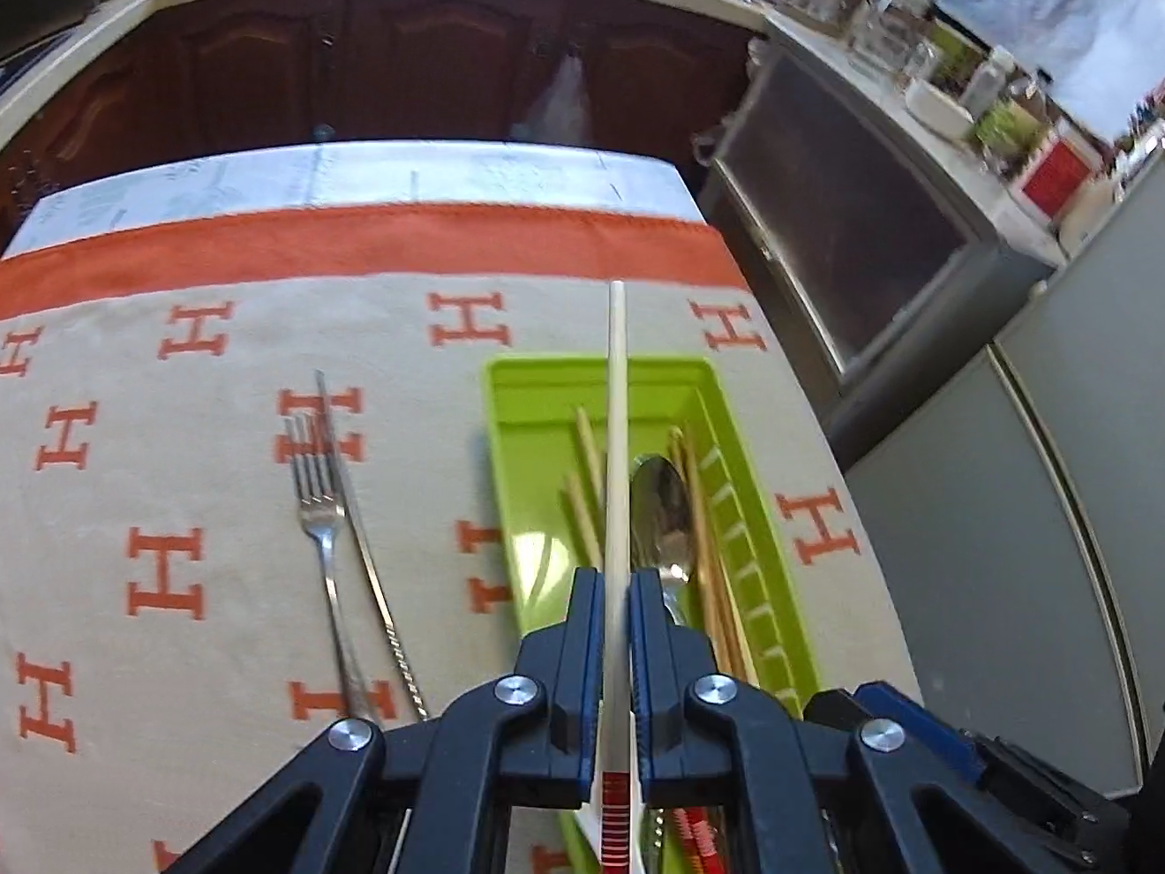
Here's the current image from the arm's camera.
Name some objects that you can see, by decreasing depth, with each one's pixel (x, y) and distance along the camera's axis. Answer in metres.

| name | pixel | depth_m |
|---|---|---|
| glass jar | [926, 58] | 0.634 |
| white bowl | [939, 112] | 0.565 |
| glass jar | [1007, 131] | 0.556 |
| wooden chopstick | [592, 463] | 0.272 |
| wooden chopstick | [574, 491] | 0.255 |
| metal fork | [320, 508] | 0.222 |

